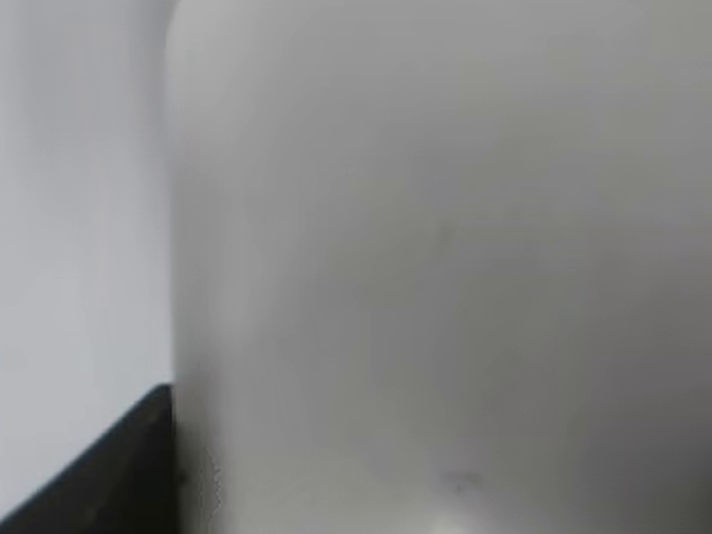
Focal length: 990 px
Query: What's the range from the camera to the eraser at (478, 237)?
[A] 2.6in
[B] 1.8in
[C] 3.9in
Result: C
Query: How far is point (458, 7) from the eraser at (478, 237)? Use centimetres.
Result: 2.3cm
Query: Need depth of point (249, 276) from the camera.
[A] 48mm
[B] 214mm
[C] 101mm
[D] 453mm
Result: C
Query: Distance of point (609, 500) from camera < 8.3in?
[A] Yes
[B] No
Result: A
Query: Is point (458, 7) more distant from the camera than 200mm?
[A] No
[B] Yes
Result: A
